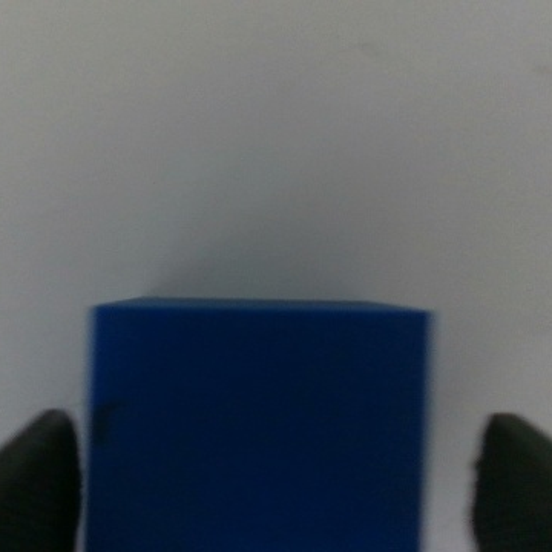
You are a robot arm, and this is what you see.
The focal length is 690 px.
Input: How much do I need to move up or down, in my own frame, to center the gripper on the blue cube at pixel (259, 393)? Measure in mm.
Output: 22 up
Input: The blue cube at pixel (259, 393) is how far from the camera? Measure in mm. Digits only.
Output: 99
